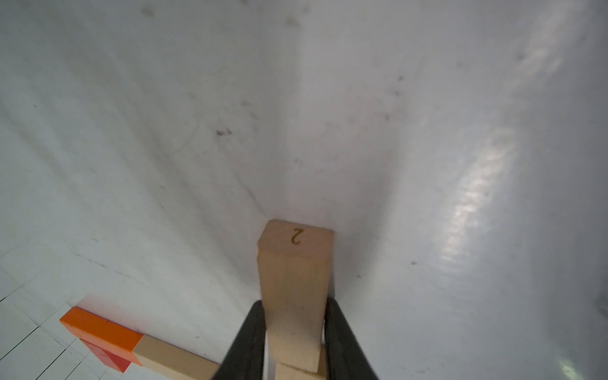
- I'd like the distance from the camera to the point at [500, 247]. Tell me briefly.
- Estimated at 6.0 cm.
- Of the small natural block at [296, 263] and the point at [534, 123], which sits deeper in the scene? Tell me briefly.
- The small natural block at [296, 263] is farther.
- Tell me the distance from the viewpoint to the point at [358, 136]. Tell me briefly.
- I'd estimate 5.5 cm.
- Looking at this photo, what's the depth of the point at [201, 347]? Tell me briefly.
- I'd say 16.9 cm.
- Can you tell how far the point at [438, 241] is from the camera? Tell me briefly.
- Somewhere near 6.5 cm.
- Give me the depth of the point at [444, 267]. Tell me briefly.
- I'd estimate 6.9 cm.
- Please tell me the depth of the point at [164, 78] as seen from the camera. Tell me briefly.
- It's about 6.2 cm away.
